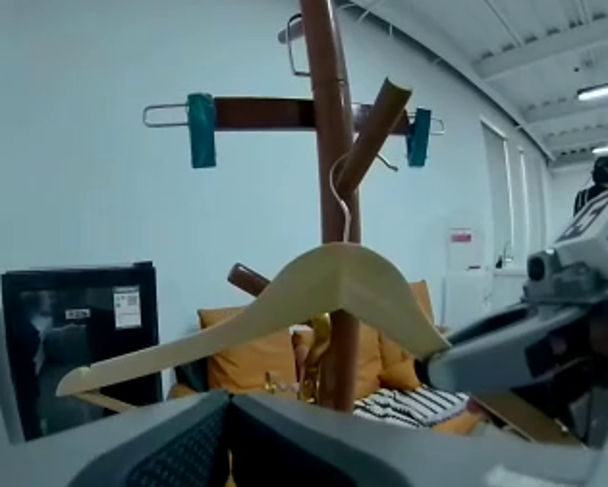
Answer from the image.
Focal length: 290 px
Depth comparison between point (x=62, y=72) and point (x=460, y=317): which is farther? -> Point (x=460, y=317)
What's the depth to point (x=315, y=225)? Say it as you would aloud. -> One hundred fifty-two centimetres
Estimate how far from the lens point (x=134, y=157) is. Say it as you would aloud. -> Ninety-eight centimetres
